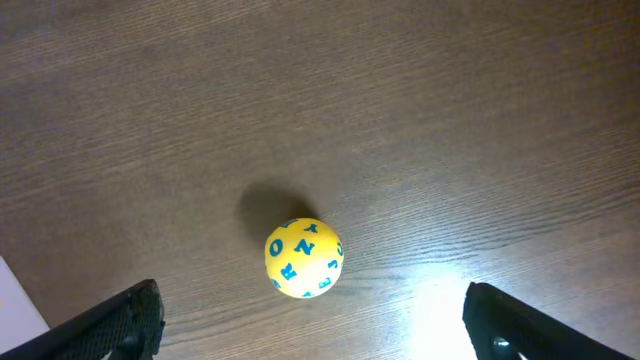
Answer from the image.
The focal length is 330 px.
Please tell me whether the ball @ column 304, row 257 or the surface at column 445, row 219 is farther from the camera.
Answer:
The surface at column 445, row 219.
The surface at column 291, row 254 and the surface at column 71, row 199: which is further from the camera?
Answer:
The surface at column 71, row 199.
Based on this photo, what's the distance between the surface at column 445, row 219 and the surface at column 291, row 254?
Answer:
162 mm.
